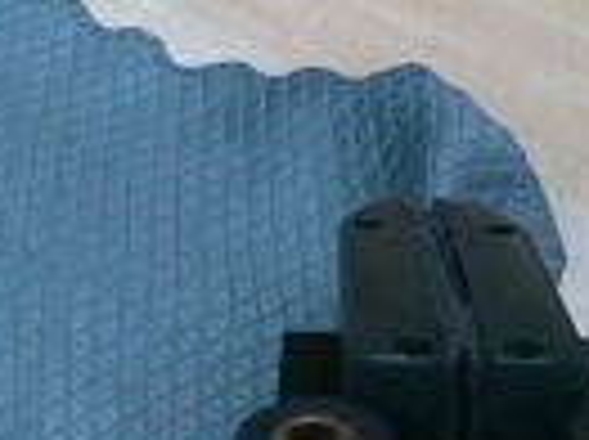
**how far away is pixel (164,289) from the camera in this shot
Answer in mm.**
Roughly 105 millimetres.

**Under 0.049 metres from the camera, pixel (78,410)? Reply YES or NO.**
NO

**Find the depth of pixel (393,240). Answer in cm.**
Approximately 9.6 centimetres.

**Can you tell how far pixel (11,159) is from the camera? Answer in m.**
I'd say 0.117 metres.

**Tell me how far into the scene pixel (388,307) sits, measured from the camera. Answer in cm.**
Roughly 8.4 centimetres from the viewpoint.

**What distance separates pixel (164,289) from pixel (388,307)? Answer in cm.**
That's roughly 3.1 centimetres.

